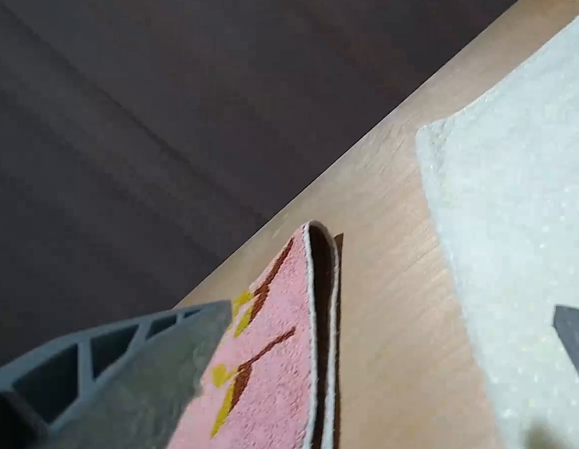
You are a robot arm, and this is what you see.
Prompt: Depth estimate for point (308,445), please.
Response: 25.2 centimetres

Prompt: Depth estimate for point (164,278), please.
Response: 137.4 centimetres

Prompt: Depth estimate for point (123,41), please.
Response: 102.2 centimetres

Prompt: Depth estimate for point (517,141), please.
Response: 26.1 centimetres

Prompt: Depth estimate for point (240,285), please.
Response: 51.2 centimetres

Prompt: Depth estimate for point (262,132), please.
Response: 110.1 centimetres

Prompt: Estimate depth: point (70,271).
Response: 139.6 centimetres

